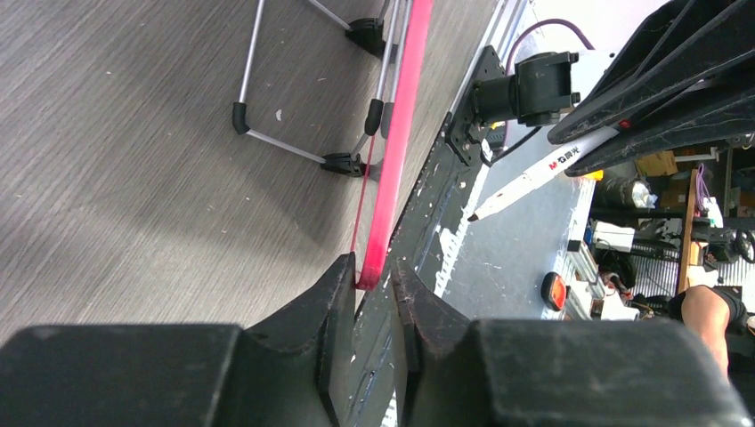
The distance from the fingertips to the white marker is nine centimetres.
